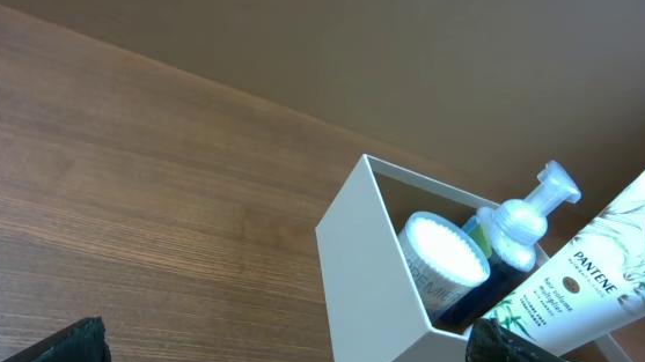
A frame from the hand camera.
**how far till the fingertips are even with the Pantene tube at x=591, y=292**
Estimated 5.3 in.

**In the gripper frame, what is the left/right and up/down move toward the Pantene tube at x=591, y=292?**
Move 8.2 in to the right and 3.8 in down.

